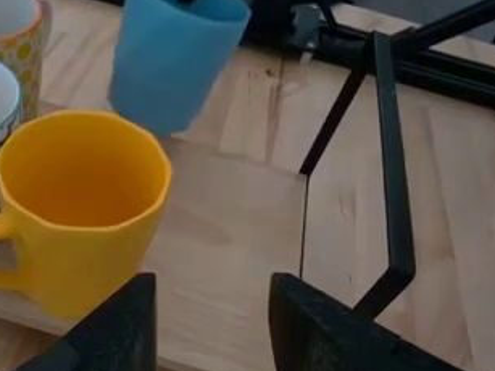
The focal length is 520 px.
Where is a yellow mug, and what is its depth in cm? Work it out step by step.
Position in the image: (83, 165)
Endpoints: (27, 294), (115, 114)
Size in pixels = sqrt((115 - 27)^2 + (294 - 114)^2) = 200 px
True size ≈ 11.3 cm
Depth = focal length * true size / size in pixels = 520 * 11.3 / 200 = 29.4 cm
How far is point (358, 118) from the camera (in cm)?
59.5
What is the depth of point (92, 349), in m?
0.072
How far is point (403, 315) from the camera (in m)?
0.418
